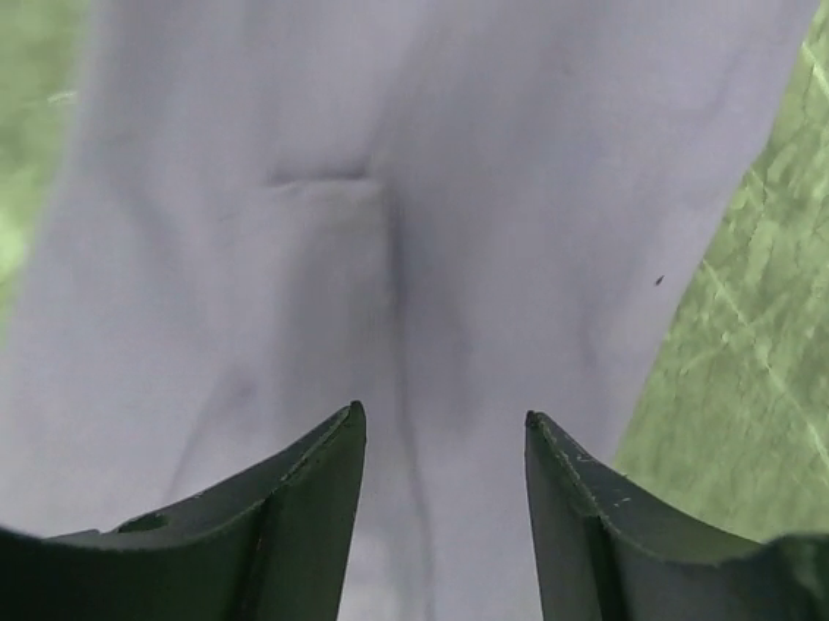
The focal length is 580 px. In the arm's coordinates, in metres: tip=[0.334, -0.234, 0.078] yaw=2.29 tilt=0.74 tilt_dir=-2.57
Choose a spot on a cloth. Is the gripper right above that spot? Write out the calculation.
Cloth: pixel (418, 208)
Where the gripper would land: (428, 377)
Gap right in the image ≈ -0.003 m
Gap up in the image ≈ 0.060 m
Image right, in the arm's axes = (cos(yaw), sin(yaw)) = (cos(2.29), sin(2.29)) = (-0.659, 0.752)
Image up, in the arm's axes = (-sin(yaw), cos(yaw)) = (-0.752, -0.659)
Move = gap right × image right + gap up × image up = -0.003 × (-0.659, 0.752) + 0.060 × (-0.752, -0.659) = (-0.043, -0.042) m
New position = tip + move = (0.334, -0.234) + (-0.043, -0.042) = (0.291, -0.276) m
Length of the move = √((-0.043)² + (-0.042)²) = 0.060 m
Lined up (within 0.02 m)? 0.060 ≥ 0.02, so no
